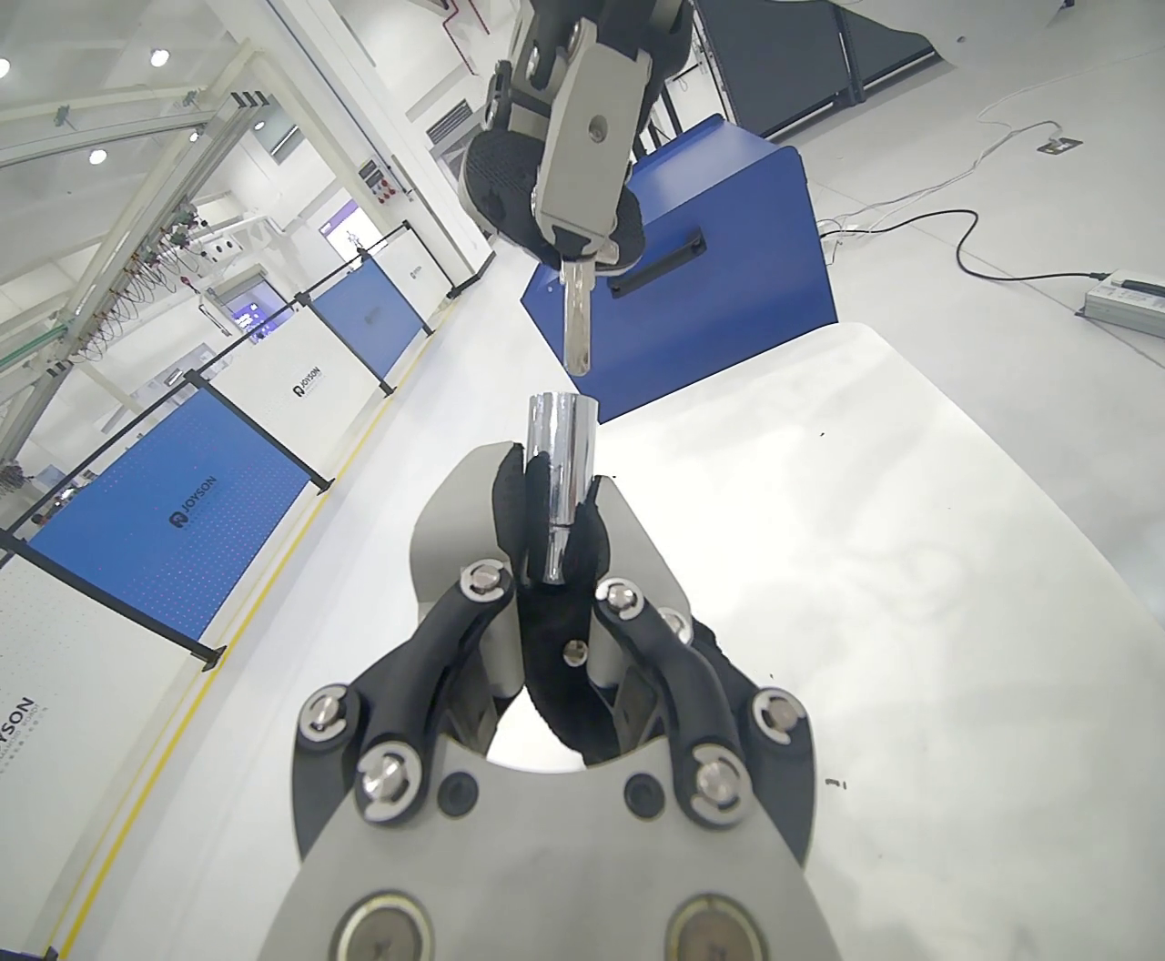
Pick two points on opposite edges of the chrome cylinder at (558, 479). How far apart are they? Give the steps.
Real size: about 5.0 cm
Opposite edges: (550, 583), (565, 393)
Size in the image = sqrt((565 - 550)^2 + (583 - 393)^2) = 191 px
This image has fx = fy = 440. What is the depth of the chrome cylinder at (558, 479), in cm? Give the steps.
Depth = focal length * real size / size in the image = 440 * 5.0 / 191 = 11.5 cm
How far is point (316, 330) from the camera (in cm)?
393.6
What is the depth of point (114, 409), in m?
3.861
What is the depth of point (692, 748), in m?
0.064
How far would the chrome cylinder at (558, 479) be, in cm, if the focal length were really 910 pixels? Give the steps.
Depth = focal length * real size / size in the image = 910 * 5.0 / 191 = 23.8 cm
